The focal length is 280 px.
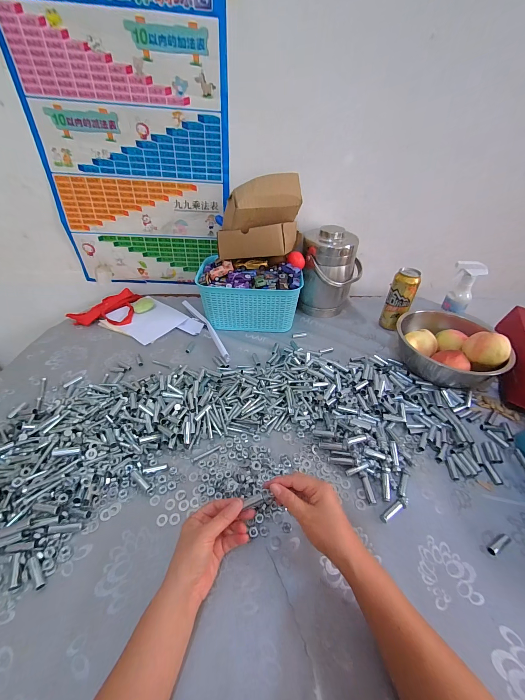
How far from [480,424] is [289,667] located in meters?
0.527

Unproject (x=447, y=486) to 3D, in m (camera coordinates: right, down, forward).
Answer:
(0.312, 0.230, 0.470)

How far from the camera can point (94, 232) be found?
0.810 m

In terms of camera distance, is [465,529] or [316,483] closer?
[316,483]

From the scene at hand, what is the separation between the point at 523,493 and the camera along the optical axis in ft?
1.535

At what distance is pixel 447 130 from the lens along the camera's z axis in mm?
742

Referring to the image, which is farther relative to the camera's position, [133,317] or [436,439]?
[133,317]

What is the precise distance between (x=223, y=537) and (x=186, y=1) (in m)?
0.949

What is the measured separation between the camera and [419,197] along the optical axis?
836 millimetres

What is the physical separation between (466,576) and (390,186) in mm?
907

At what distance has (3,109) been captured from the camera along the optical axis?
648mm

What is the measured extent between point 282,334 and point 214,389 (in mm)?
279

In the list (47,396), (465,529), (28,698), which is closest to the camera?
(28,698)

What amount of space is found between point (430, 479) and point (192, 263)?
0.819 meters

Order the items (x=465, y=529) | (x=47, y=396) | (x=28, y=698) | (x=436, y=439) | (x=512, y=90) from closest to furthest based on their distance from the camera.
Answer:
1. (x=28, y=698)
2. (x=465, y=529)
3. (x=436, y=439)
4. (x=47, y=396)
5. (x=512, y=90)

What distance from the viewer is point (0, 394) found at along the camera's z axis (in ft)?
1.961

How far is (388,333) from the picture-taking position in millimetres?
795

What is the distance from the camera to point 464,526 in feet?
1.404

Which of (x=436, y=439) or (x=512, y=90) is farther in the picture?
(x=512, y=90)

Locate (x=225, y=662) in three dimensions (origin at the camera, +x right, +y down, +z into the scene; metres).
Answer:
(-0.041, 0.349, 0.312)

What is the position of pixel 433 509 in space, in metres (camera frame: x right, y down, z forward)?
(0.272, 0.253, 0.444)

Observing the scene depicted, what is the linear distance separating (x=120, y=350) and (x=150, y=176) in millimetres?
464

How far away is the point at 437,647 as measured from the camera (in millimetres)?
282
